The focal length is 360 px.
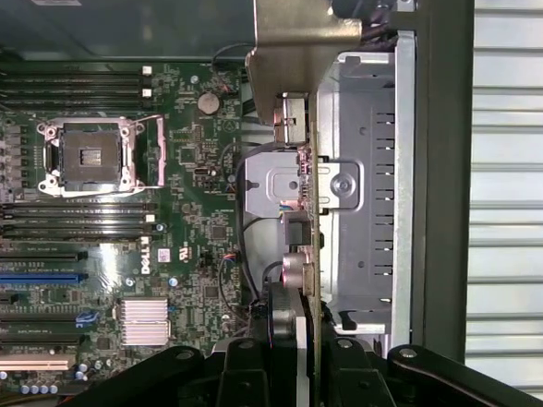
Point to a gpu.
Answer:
(298,231)

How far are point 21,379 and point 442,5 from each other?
1.542 ft

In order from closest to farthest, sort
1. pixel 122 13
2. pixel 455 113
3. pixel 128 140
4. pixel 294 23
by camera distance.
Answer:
pixel 294 23 → pixel 455 113 → pixel 122 13 → pixel 128 140

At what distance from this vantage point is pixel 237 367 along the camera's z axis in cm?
9.2

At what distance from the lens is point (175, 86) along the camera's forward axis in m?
0.35

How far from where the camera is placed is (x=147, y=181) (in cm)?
34.9

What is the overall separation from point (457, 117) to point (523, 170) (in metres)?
0.20

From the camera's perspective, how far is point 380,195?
272 millimetres

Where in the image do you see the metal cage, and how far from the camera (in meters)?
(363,185), 0.271 meters

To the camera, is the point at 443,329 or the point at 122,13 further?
the point at 122,13

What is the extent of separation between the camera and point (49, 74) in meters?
0.34

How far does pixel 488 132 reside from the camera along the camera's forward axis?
13.82 inches

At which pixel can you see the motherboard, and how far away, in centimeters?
(197, 165), 35.0 centimeters

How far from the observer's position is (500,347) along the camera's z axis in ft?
1.17

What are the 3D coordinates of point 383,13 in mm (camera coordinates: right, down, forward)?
(77, -131, 249)

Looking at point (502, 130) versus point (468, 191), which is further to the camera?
point (502, 130)

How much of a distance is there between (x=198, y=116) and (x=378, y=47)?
0.588 feet

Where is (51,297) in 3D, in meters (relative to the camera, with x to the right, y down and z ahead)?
(-0.215, 0.092, 0.352)

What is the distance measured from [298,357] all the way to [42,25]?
0.31 metres

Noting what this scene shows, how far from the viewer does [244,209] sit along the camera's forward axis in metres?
0.35
